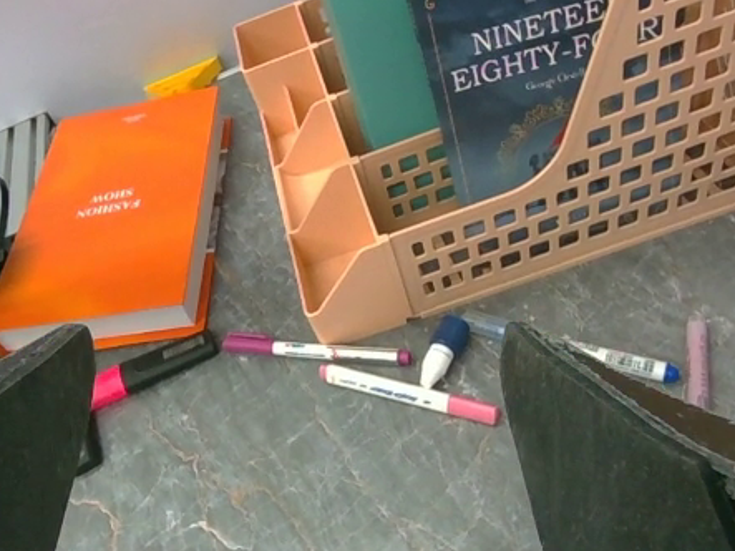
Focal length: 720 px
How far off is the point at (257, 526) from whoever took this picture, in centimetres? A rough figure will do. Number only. 44
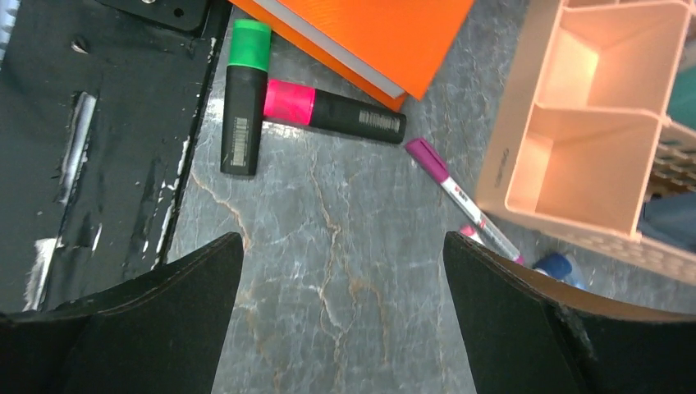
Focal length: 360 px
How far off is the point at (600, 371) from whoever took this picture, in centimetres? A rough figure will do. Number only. 6
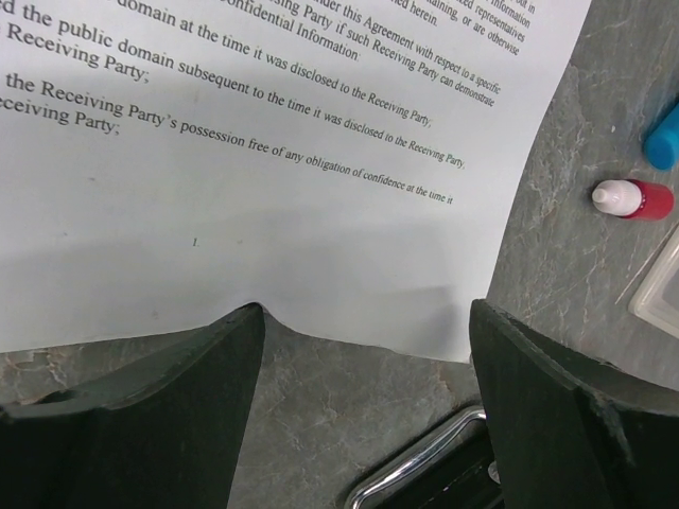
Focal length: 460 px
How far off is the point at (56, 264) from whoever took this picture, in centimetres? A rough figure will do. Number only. 12
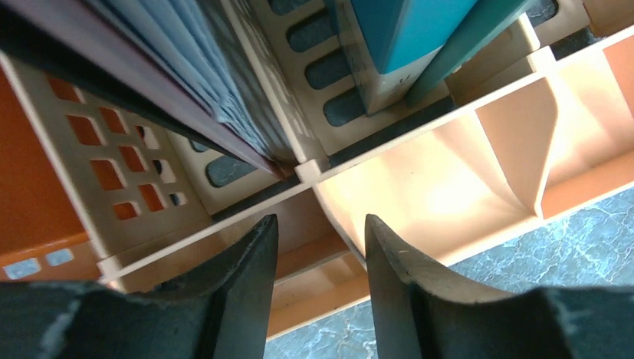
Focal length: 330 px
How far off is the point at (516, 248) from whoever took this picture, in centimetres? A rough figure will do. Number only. 19
